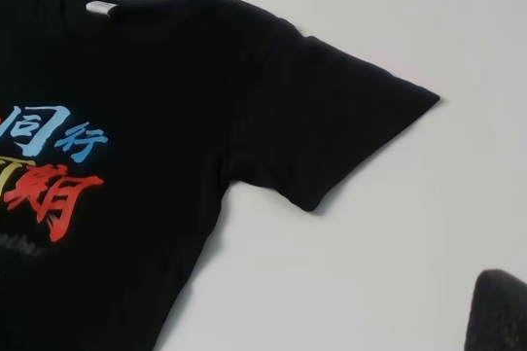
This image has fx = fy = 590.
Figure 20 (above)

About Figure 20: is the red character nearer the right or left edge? left
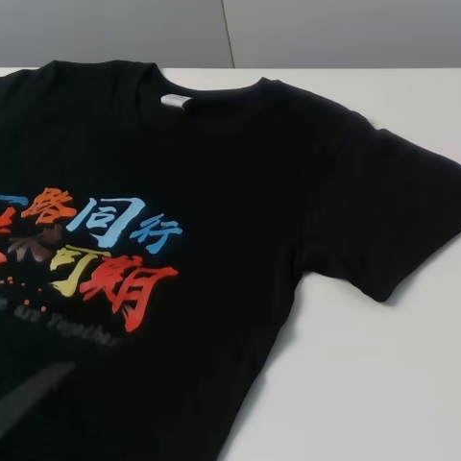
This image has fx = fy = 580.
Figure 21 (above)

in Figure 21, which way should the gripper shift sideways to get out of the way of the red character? right
